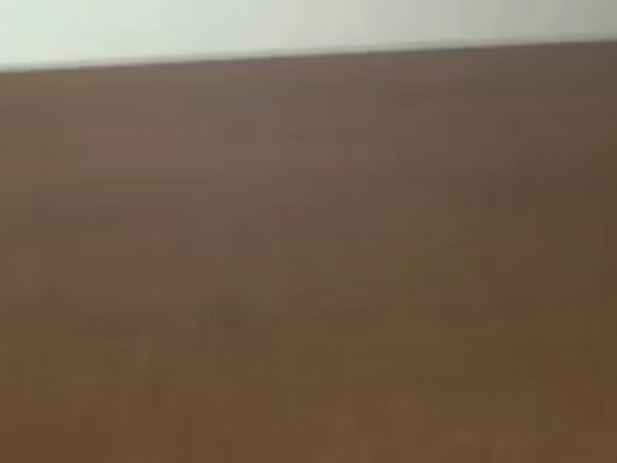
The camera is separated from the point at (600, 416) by 35.0 centimeters.
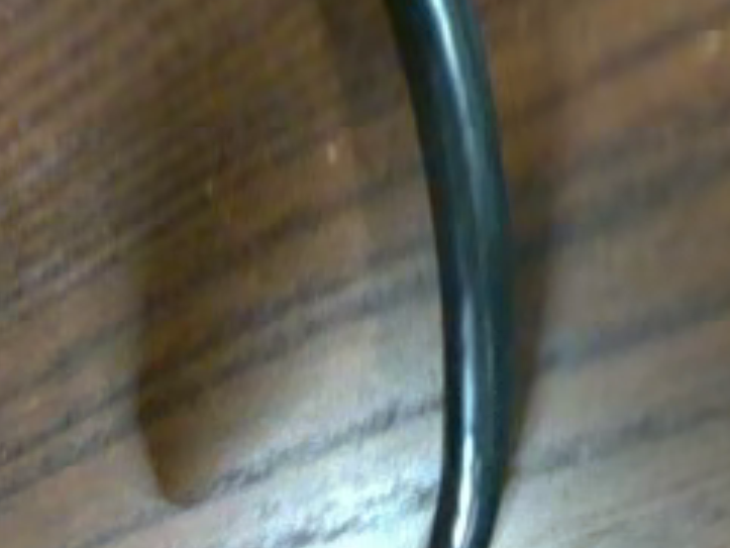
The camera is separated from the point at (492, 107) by 7.7 centimeters.
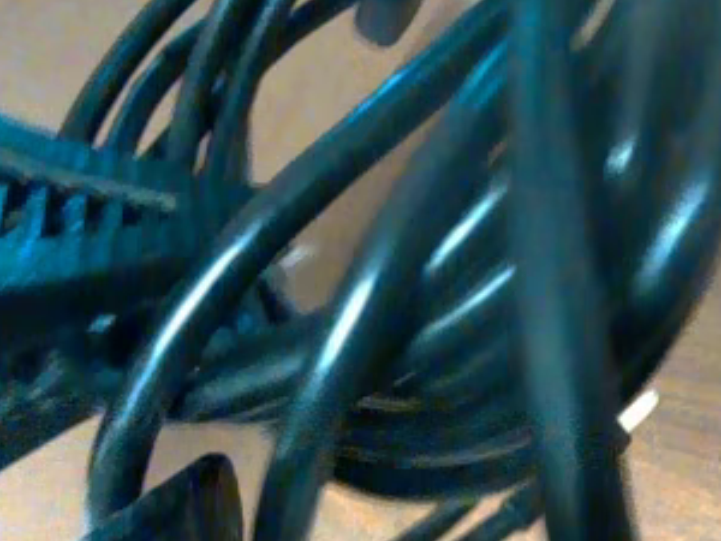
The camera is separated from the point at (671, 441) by 31.6 centimeters.
